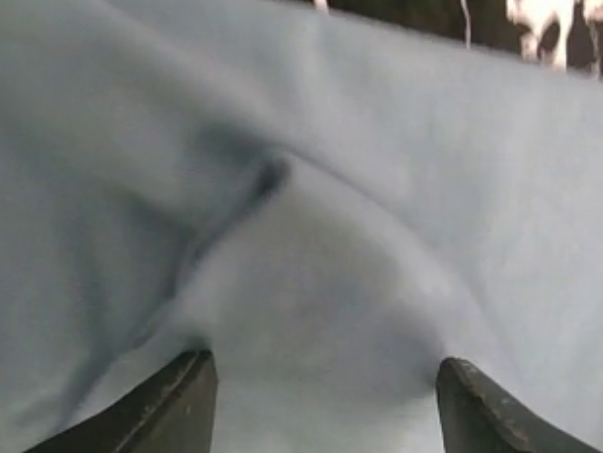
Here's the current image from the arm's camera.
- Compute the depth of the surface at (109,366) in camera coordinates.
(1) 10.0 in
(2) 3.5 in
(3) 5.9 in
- (3) 5.9 in
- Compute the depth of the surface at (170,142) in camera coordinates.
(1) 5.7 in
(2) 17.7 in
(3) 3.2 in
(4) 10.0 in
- (1) 5.7 in
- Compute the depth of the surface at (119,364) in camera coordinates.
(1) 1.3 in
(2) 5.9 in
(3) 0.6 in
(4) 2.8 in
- (2) 5.9 in
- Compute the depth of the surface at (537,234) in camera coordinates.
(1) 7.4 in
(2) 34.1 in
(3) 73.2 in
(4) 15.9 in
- (1) 7.4 in
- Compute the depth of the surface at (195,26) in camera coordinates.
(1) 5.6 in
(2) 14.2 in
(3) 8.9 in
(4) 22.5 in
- (1) 5.6 in
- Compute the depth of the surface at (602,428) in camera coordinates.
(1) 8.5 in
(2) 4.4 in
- (1) 8.5 in
